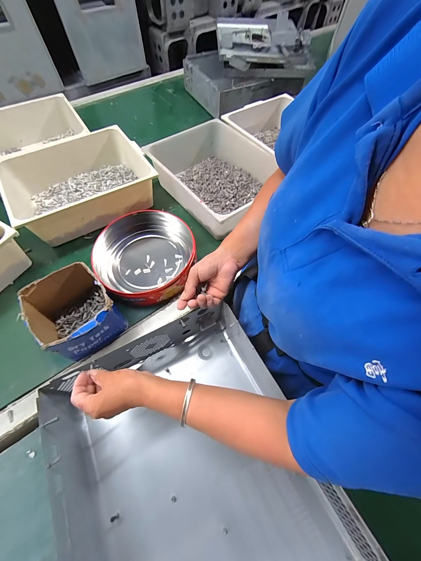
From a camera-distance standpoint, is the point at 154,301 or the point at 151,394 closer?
the point at 151,394

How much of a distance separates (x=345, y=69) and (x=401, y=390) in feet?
0.87

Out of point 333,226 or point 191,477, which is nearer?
point 333,226

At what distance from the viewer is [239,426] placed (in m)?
0.26

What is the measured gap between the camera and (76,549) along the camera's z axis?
289mm

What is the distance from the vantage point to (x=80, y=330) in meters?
0.40

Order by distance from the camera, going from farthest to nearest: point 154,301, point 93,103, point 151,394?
1. point 93,103
2. point 154,301
3. point 151,394

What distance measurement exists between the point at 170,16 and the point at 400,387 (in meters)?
1.50

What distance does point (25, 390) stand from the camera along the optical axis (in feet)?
1.48

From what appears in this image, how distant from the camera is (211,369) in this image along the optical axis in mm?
463

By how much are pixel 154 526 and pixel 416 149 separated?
0.55 meters

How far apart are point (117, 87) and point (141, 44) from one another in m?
0.25

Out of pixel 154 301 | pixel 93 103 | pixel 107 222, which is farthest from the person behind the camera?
pixel 93 103

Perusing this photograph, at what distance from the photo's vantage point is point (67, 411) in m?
0.40

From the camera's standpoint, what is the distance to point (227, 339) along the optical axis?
0.49 meters

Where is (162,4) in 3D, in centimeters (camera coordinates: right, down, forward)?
(-21.0, -119.7, 99.2)

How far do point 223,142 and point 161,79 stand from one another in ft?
2.27

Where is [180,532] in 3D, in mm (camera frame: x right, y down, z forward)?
(-44, 380, 344)

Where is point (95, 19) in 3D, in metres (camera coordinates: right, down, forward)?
(-0.465, -1.057, 0.926)

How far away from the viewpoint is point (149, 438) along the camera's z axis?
0.40 meters

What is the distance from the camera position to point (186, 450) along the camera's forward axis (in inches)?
15.73

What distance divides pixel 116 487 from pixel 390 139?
0.55m

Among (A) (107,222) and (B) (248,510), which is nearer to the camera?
(B) (248,510)
